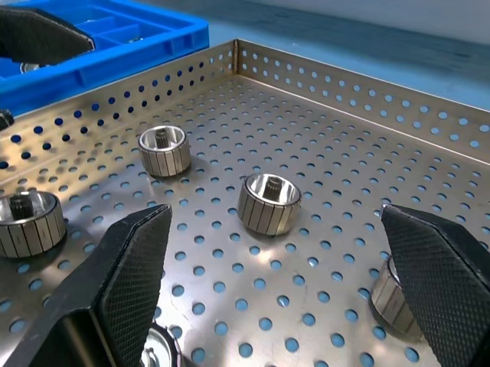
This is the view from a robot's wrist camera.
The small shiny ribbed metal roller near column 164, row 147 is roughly 3.4 centimetres across.
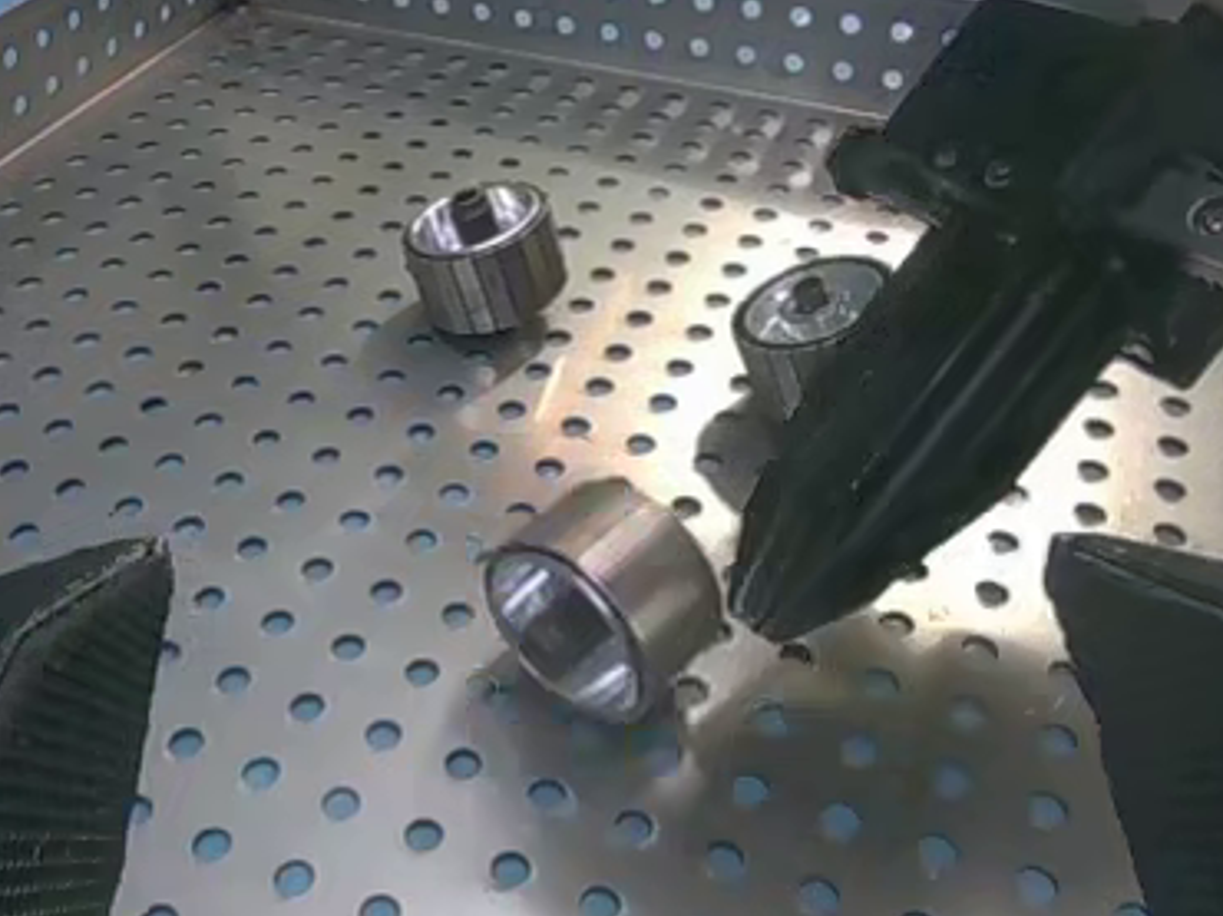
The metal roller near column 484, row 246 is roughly 3.3 centimetres across.
